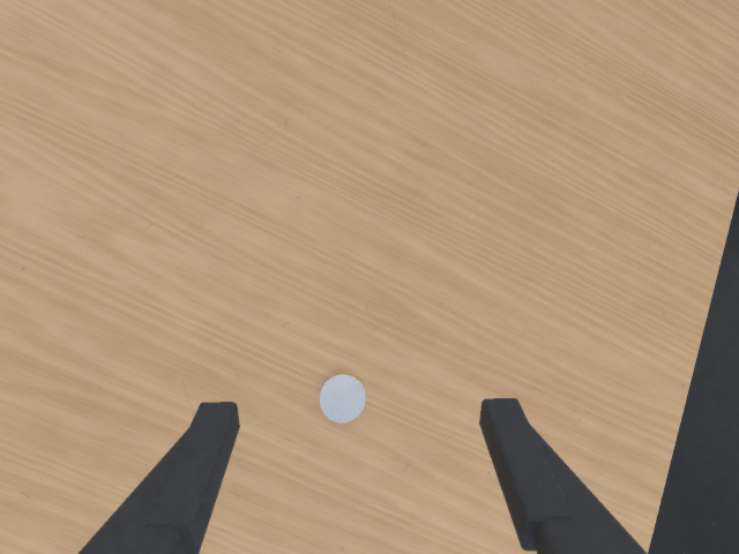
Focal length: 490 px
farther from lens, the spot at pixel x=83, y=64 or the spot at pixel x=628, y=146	the spot at pixel x=628, y=146
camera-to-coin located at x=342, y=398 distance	24.3 cm
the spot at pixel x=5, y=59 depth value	24.0 cm
